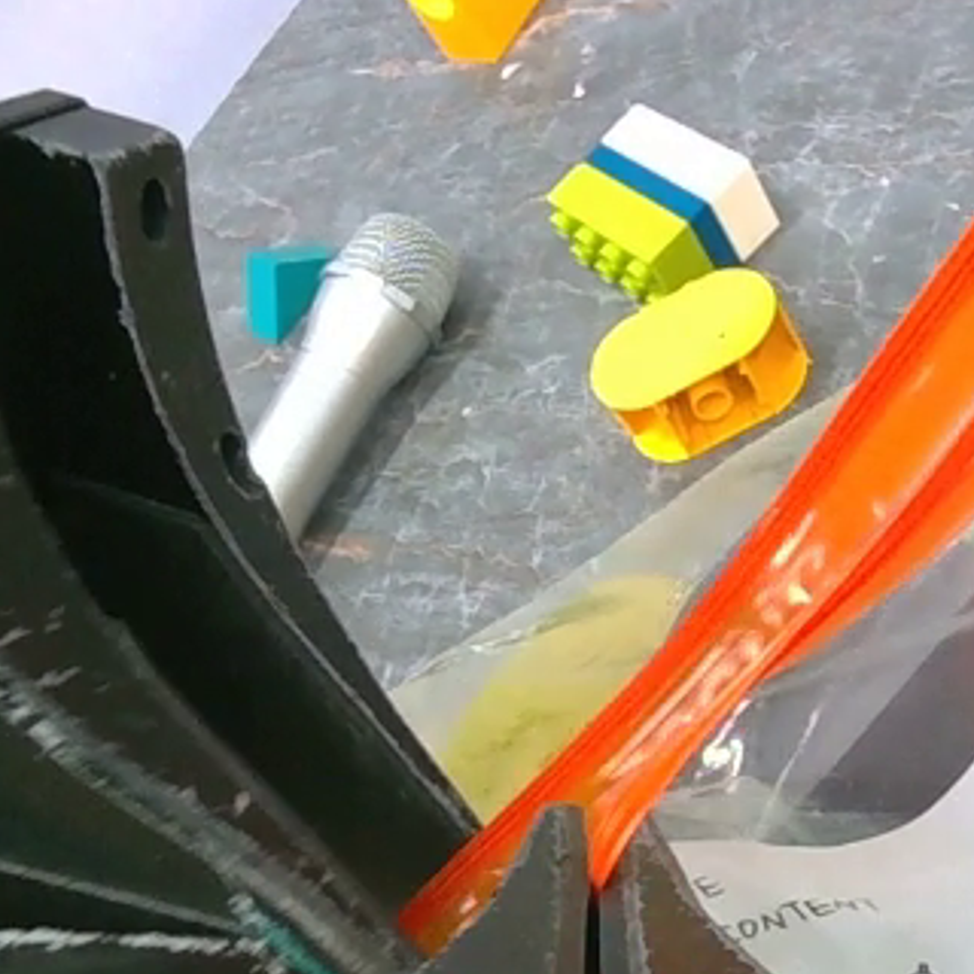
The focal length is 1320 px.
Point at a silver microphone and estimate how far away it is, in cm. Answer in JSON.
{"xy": [388, 284], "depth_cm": 47.6}
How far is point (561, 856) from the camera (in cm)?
12.3
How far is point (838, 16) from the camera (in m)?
0.489
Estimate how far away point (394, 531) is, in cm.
48.0
